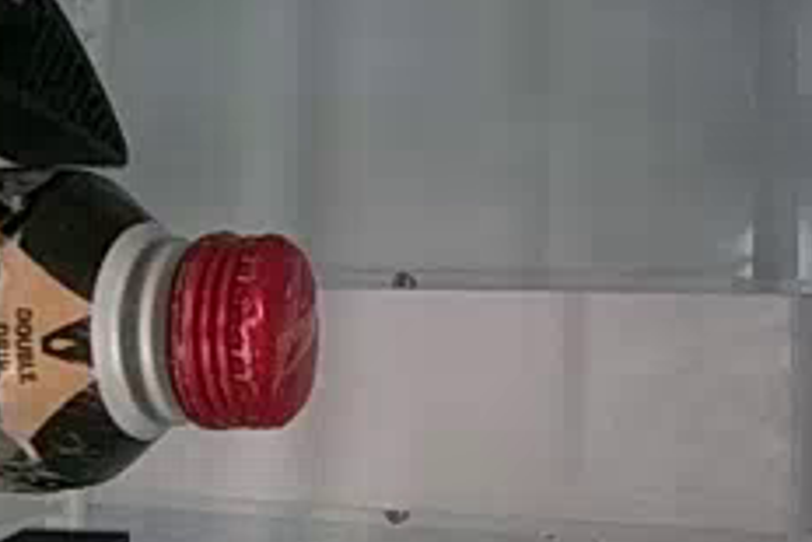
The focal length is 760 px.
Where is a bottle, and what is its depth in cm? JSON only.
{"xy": [1, 333], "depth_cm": 13.0}
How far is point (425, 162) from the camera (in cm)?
29.5
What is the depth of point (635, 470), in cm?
27.3
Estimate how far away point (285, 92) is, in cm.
30.6
